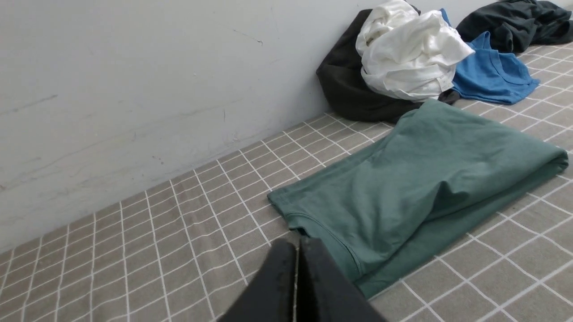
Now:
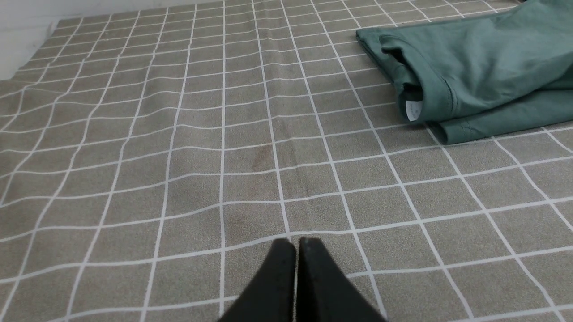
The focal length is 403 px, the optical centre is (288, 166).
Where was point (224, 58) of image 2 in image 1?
[158, 258]
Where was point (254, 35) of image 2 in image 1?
[180, 223]
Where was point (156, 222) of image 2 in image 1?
out of view
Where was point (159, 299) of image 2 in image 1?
out of view
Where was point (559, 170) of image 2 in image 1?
[457, 298]
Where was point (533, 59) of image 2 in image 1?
[407, 198]
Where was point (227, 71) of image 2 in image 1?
[164, 273]
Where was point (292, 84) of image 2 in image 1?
[226, 270]
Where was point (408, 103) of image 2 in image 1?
hidden
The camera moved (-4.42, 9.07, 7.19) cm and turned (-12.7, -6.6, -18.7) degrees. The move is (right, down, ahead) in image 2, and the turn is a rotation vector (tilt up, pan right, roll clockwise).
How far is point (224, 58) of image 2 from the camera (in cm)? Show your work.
Same point in image 1: (158, 258)
Lens distortion: small
Corrected for the turn = (158, 258) rotated by (12.7, 6.6, 18.7) degrees = (201, 130)
Shift in y = 130 - 58 = 72 px
Pixels from centre = 130 - 166 = -36 px
Depth = (focal length * move down - pixels from centre * move ahead) / shift = (403 * 9.07 - (-36) * 7.19) / 72 = (3655.21 - (-258.84)) / 72 = 3914.05 / 72 = 54.4 cm
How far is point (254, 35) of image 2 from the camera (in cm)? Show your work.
Same point in image 1: (180, 223)
Lens distortion: small
Corrected for the turn = (180, 223) rotated by (12.7, 6.6, 18.7) degrees = (230, 105)
Shift in y = 105 - 35 = 70 px
Pixels from centre = 105 - 166 = -61 px
Depth = (focal length * move down - pixels from centre * move ahead) / shift = (403 * 9.07 - (-61) * 7.19) / 70 = (3655.21 - (-438.59)) / 70 = 4093.8 / 70 = 58.5 cm
